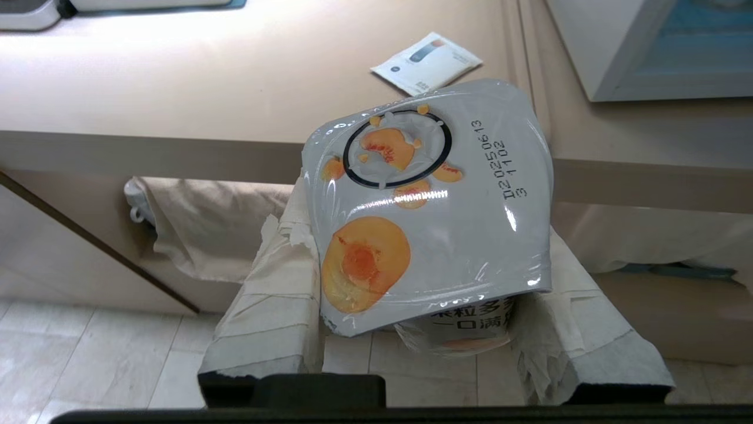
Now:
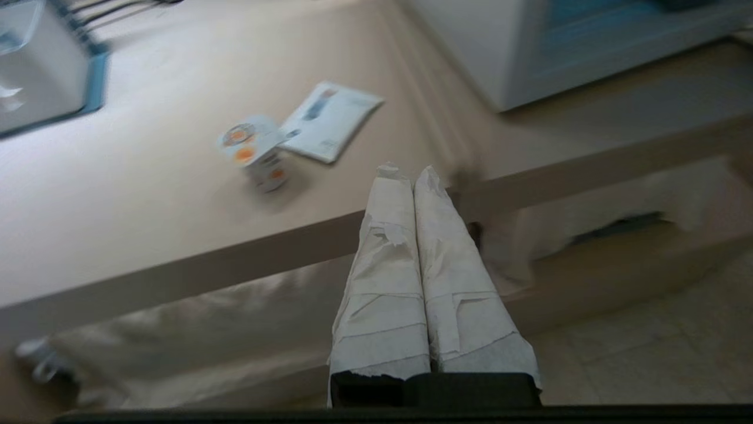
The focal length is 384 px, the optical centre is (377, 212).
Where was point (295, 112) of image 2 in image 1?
[402, 51]
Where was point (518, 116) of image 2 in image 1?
[607, 111]
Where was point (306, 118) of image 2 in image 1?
[410, 59]
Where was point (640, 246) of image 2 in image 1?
[698, 298]
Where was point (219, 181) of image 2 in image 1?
[320, 91]
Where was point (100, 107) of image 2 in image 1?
[242, 5]
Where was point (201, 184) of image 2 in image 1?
[305, 89]
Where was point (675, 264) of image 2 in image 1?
[731, 330]
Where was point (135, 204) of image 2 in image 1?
[249, 89]
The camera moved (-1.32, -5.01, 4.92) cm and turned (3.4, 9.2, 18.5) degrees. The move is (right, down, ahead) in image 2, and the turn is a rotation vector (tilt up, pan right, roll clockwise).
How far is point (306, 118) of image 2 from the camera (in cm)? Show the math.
In image 1: (410, 59)
Lens distortion: small
With the camera's turn undone = (410, 59) rotated by (-3.4, -9.2, -18.5) degrees = (303, 91)
Disparity in y = 91 - 118 = -27 px
Pixels from centre = 91 - 212 = -121 px
Depth = (focal length * move down - pixels from centre * move ahead) / disparity = (384 * (-5.01) - (-121) * 4.92) / (-27) = (-1923.84 - (-595.32)) / (-27) = -1328.52 / (-27) = 49.2 cm
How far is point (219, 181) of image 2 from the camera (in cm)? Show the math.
In image 1: (320, 91)
Lens distortion: small
With the camera's turn undone = (320, 91) rotated by (-3.4, -9.2, -18.5) degrees = (224, 145)
Disparity in y = 145 - 181 = -36 px
Pixels from centre = 145 - 212 = -67 px
Depth = (focal length * move down - pixels from centre * move ahead) / disparity = (384 * (-5.01) - (-67) * 4.92) / (-36) = (-1923.84 - (-329.64)) / (-36) = -1594.2 / (-36) = 44.3 cm
